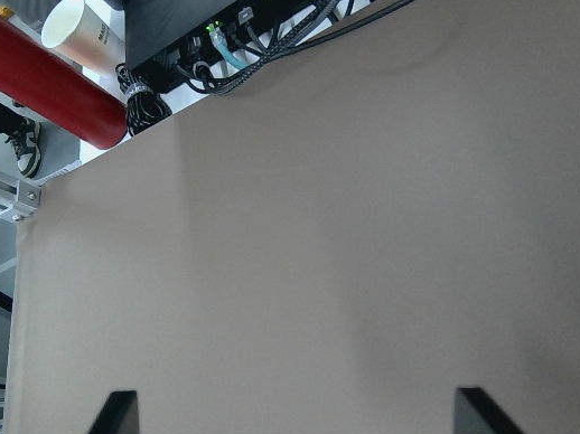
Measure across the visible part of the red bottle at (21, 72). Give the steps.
Real span ≈ 5.8 cm
Opposite edges: (6, 94), (41, 46)
Span in the image = √((41 - 6)² + (94 - 46)²) = 59 px
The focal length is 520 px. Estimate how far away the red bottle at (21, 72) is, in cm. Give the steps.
Distance = focal length × real span / span in the image = 520 × 5.8 / 59 = 51.1 cm
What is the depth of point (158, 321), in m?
0.390
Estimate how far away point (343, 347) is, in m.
0.307
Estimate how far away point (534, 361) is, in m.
0.252
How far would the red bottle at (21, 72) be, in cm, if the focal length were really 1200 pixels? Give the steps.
Distance = focal length × real span / span in the image = 1200 × 5.8 / 59 = 118.0 cm
